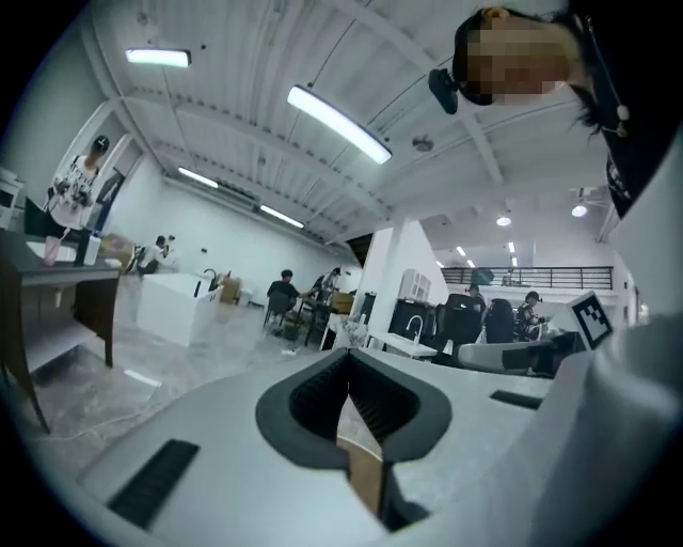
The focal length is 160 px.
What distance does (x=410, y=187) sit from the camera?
210.7 cm

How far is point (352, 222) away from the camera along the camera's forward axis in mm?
3733

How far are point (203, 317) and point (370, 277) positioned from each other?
2.733 meters

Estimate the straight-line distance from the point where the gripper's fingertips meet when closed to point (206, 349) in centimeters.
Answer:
211.0

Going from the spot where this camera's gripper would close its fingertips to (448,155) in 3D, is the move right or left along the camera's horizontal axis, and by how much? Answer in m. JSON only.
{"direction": "right", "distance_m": 1.168}

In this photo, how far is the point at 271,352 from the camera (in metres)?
2.005

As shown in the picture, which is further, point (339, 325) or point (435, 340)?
point (339, 325)

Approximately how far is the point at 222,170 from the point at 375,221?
11.237ft

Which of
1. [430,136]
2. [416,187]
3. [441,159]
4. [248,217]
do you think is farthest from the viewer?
[248,217]

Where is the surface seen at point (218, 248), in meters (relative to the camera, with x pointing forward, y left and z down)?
(3.655, 3.353, -0.632)

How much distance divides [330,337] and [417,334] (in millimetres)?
1165

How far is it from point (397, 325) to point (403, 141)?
2.304m

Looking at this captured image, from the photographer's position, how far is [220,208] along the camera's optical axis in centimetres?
359.8

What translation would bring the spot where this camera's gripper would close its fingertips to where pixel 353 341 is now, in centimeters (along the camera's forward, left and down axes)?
(196.3, -12.8, 88.4)

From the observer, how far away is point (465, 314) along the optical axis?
1.430 m

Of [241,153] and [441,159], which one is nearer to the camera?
[441,159]

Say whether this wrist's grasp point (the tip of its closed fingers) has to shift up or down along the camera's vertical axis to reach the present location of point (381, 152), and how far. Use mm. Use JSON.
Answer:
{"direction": "up", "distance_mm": 1226}

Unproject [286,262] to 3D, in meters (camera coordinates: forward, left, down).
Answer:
(4.614, 1.693, -0.289)

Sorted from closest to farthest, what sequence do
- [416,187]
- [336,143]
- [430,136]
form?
[430,136] → [336,143] → [416,187]

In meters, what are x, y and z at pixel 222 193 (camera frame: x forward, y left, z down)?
(3.329, 3.112, -2.009)

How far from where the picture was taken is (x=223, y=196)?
10.974ft

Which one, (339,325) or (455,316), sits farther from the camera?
(339,325)

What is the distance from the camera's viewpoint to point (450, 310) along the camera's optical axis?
5.054 feet

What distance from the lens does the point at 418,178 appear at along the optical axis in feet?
6.229

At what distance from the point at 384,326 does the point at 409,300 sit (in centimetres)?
50.1

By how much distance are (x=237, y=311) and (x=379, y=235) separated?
3.476 meters

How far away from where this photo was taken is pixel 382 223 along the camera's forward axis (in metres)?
2.864
